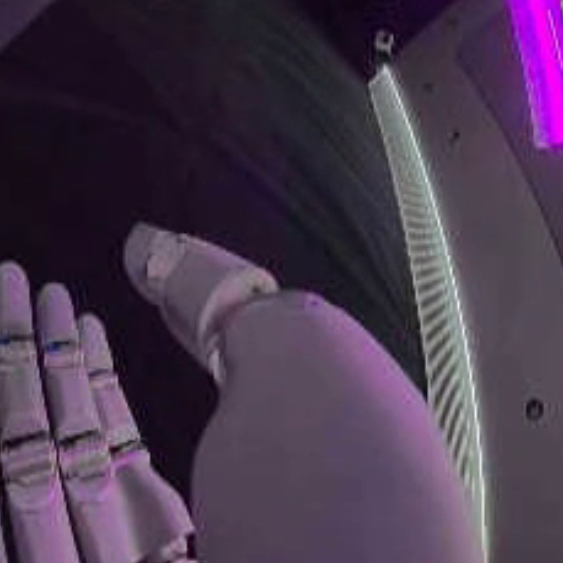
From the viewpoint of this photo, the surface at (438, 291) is 183 centimetres away.
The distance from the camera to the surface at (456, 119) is 209 centimetres.
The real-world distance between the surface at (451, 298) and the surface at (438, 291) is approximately 9 centimetres.
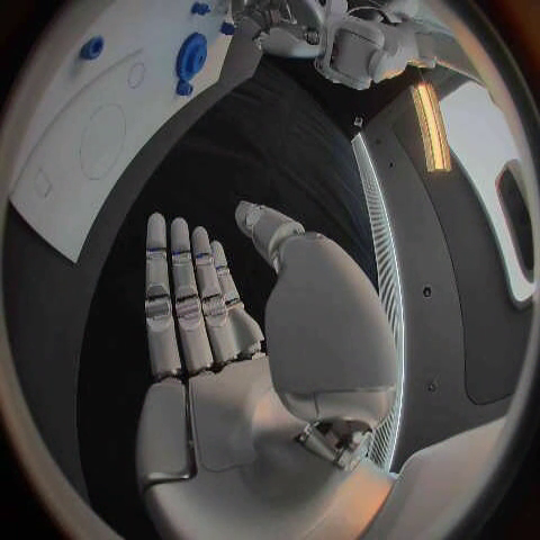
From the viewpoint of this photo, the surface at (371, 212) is 155 centimetres away.
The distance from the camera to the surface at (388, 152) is 148 centimetres.
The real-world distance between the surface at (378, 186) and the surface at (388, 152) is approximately 45 centimetres.
